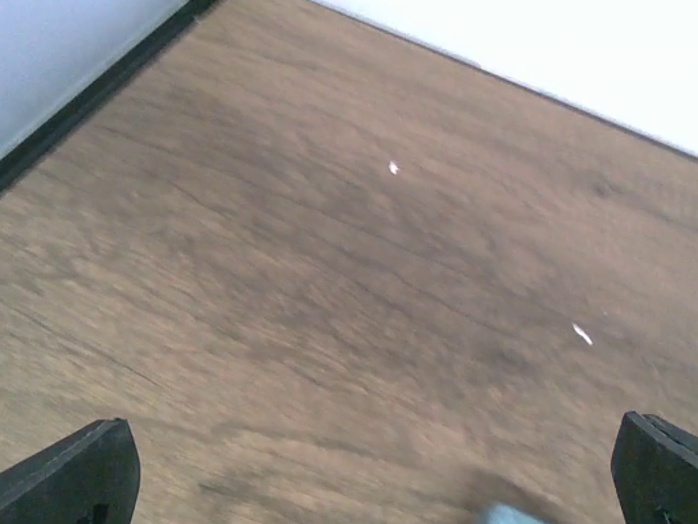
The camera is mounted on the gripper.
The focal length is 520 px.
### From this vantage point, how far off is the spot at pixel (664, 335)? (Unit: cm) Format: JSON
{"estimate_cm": 35.5}

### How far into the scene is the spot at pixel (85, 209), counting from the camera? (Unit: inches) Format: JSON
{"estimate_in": 13.4}

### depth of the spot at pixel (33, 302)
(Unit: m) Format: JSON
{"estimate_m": 0.303}

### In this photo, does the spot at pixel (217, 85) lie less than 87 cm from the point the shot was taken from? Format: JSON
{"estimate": true}

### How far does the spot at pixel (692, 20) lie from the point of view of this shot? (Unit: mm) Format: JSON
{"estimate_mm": 407}

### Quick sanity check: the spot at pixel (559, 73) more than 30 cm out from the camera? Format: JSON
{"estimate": true}

